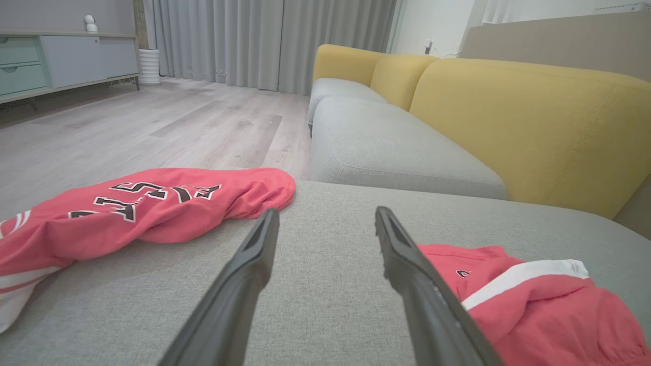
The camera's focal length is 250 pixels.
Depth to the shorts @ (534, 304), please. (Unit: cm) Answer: 19.8 cm.
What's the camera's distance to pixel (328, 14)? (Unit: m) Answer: 3.185 m.
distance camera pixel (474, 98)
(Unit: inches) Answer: 39.4 in.
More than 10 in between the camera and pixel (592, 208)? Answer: Yes.
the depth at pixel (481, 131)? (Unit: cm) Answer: 92.7 cm.
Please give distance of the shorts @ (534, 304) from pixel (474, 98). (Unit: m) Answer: 1.035 m.
